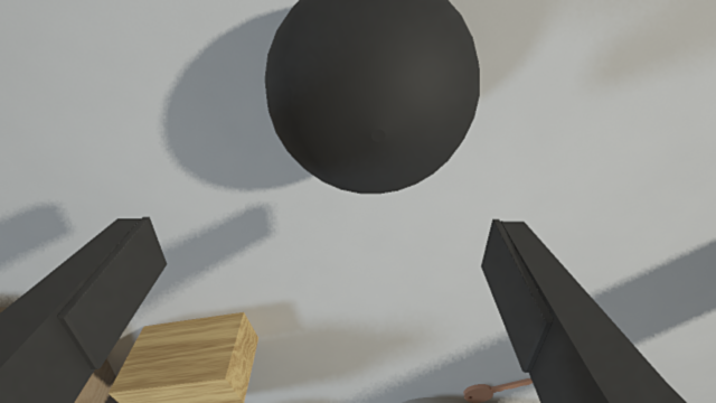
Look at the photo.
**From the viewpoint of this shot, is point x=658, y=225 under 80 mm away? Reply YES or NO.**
NO

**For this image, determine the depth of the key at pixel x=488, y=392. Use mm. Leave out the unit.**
291

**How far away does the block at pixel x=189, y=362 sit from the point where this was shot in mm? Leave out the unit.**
210

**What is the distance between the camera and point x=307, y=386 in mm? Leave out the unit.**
287

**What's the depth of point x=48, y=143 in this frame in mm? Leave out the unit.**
163

